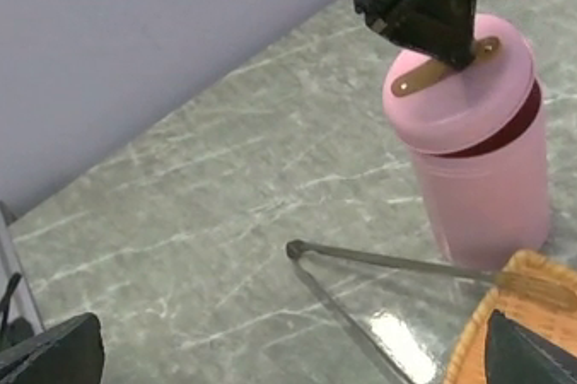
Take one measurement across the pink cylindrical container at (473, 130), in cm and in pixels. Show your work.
Actual size ≈ 9.6 cm
Edge pixels: (416, 171), (543, 121)
Apparent size = sqrt((543 - 416)^2 + (171 - 121)^2) = 136 px
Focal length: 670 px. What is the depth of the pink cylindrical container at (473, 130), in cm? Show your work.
Depth = focal length * actual size / apparent size = 670 * 9.6 / 136 = 47.3 cm
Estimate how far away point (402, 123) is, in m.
0.46
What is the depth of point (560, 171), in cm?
62.4
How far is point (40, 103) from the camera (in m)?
0.79
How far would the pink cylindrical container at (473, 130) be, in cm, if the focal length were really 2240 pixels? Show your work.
Depth = focal length * actual size / apparent size = 2240 * 9.6 / 136 = 158.1 cm
